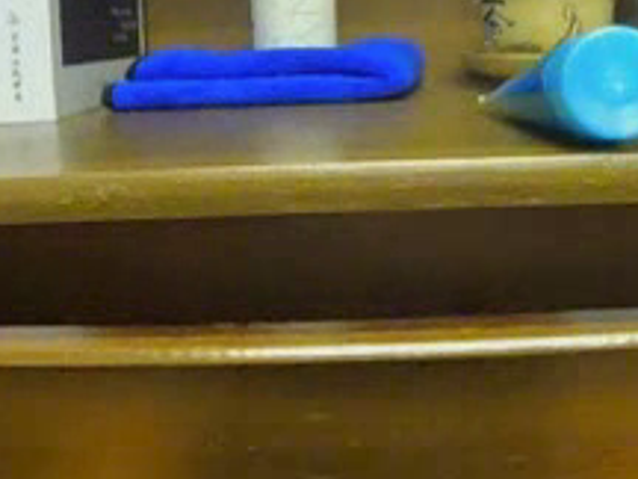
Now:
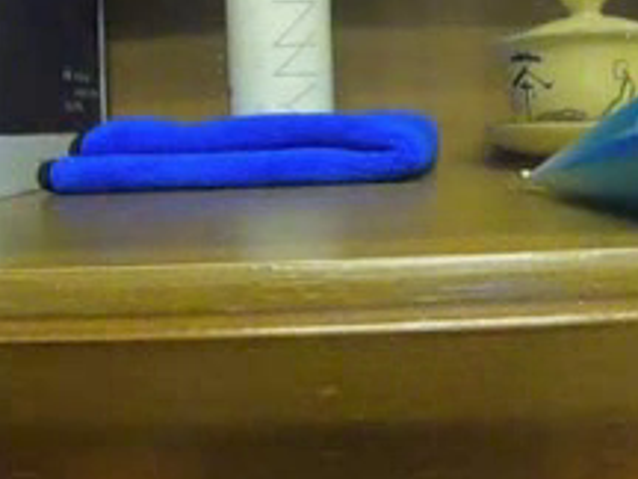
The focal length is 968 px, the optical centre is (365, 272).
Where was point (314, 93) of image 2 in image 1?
[321, 29]
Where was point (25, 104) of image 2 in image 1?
[86, 39]
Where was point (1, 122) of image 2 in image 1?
[71, 55]
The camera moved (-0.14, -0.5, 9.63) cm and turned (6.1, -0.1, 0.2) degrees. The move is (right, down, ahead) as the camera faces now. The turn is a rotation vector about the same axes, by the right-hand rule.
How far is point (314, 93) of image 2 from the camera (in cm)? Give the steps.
In image 1: (321, 29)
Lens distortion: too large to triangulate
Depth ≈ 37.9 cm
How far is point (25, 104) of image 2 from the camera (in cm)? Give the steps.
In image 1: (86, 39)
Lens distortion: too large to triangulate
Depth ≈ 35.5 cm
